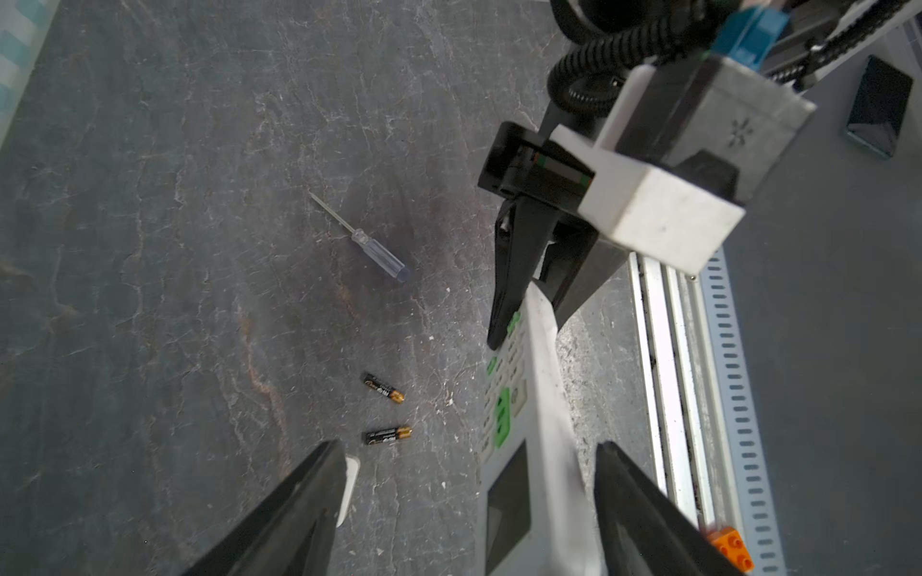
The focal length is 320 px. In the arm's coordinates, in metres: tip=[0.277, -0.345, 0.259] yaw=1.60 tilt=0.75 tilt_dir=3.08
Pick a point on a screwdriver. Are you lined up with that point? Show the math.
Screwdriver: pixel (376, 250)
Spot straight below the gripper: (444, 403)
Error right in the picture ≈ -0.079 m
Error up in the picture ≈ 0.153 m
Picture right, in the arm's axes = (cos(yaw), sin(yaw)) = (cos(1.60), sin(1.60)) = (-0.029, 1.000)
Picture up, in the arm's axes = (-sin(yaw), cos(yaw)) = (-1.000, -0.029)
Move = error right × picture right + error up × picture up = -0.079 × (-0.029, 1.000) + 0.153 × (-1.000, -0.029) = (-0.151, -0.083) m
Target = tip + move = (0.277, -0.345) + (-0.151, -0.083) = (0.126, -0.428) m
Distance to move = √((-0.151)² + (-0.083)²) = 0.172 m
Lined up (within 0.02 m)? 0.172 ≥ 0.02, so no
